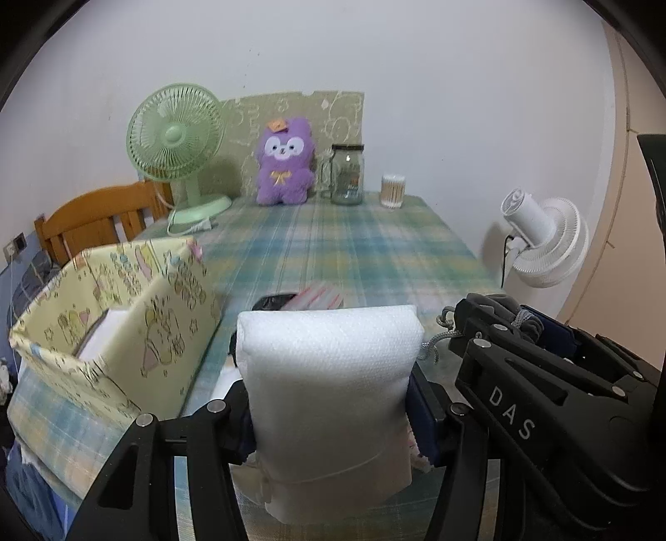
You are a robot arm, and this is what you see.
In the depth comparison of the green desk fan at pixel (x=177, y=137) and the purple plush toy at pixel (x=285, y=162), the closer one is the green desk fan.
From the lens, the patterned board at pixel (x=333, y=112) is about 20.6in away.
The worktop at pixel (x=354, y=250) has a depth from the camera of 15.1in.
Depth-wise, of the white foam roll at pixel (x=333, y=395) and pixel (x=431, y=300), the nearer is the white foam roll at pixel (x=333, y=395).
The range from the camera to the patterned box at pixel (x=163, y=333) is 5.9in.
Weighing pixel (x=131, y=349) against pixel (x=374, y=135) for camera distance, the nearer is pixel (x=131, y=349).
